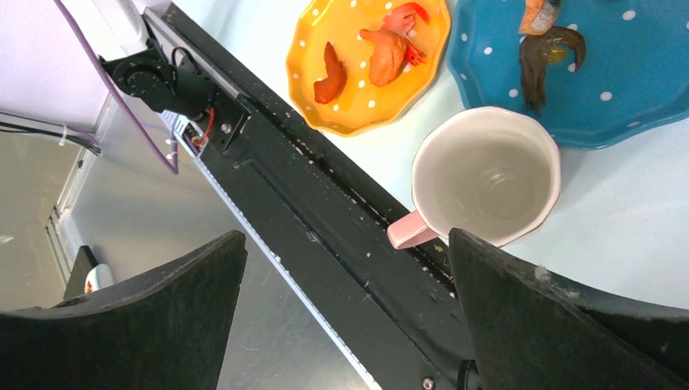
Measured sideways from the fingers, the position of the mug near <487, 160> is 0.107 meters to the right.
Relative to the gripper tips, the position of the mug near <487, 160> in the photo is higher.
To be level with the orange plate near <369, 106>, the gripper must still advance 0.226 meters.
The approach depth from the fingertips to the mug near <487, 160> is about 0.109 meters.
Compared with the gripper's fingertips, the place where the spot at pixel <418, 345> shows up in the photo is lower.
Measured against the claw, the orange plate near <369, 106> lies right.
